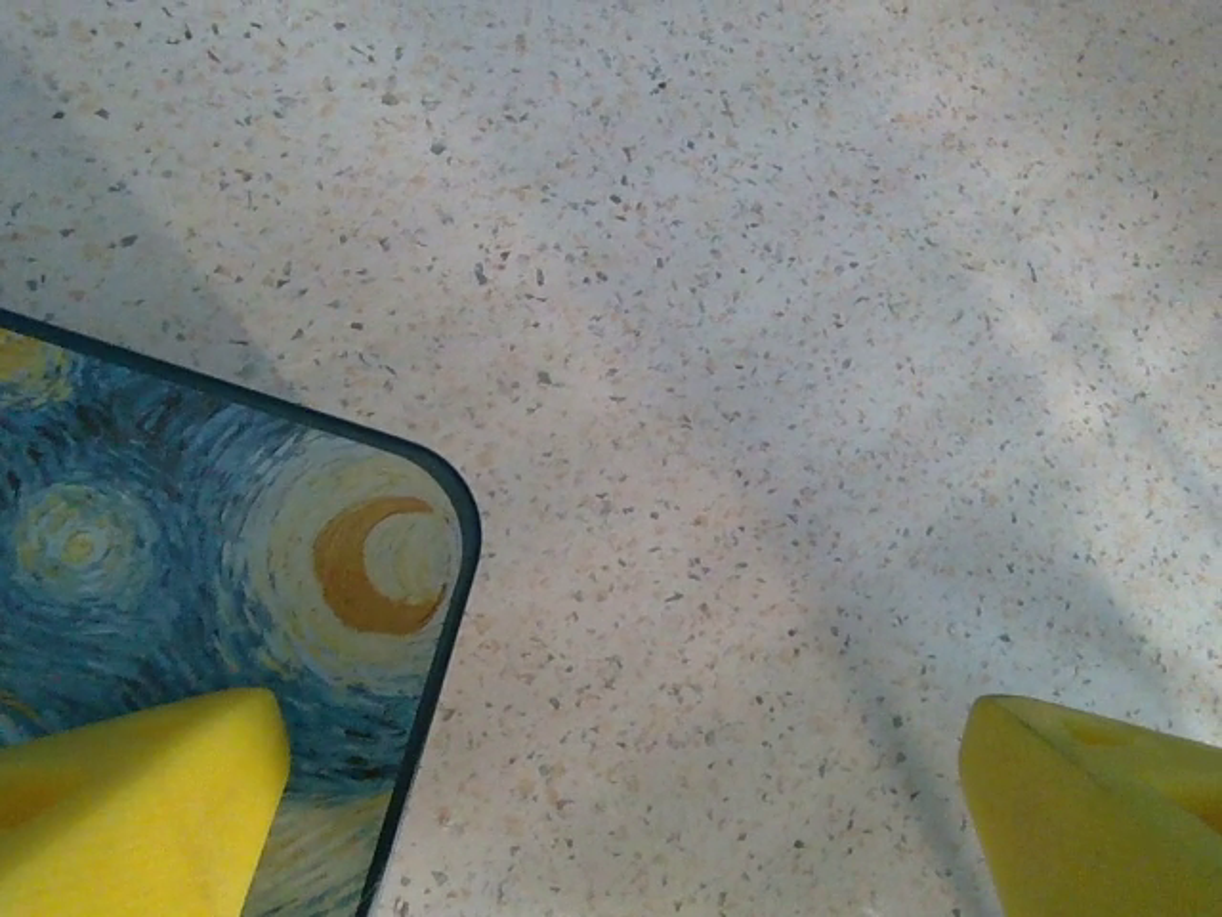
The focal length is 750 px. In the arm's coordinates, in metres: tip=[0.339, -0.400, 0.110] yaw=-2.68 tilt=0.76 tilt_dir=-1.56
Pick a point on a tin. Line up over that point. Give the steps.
Tin: pixel (172, 554)
Spot straight below the gripper: (474, 672)
Offset right in the image ≈ -0.055 m
Offset up in the image ≈ 0.022 m
Image right, in the arm's axes = (cos(yaw), sin(yaw)) = (cos(-2.68), sin(-2.68)) = (-0.895, -0.445)
Image up, in the arm's axes = (-sin(yaw), cos(yaw)) = (0.445, -0.895)
Move = offset right × image right + offset up × image up = -0.055 × (-0.895, -0.445) + 0.022 × (0.445, -0.895) = (0.059, 0.005) m
Goal = tip + move = (0.339, -0.400) + (0.059, 0.005) = (0.398, -0.395) m
Distance to move = √(0.059² + 0.005²) = 0.059 m
Lined up before the move (within 0.02 m)? 0.059 ≥ 0.02, so no
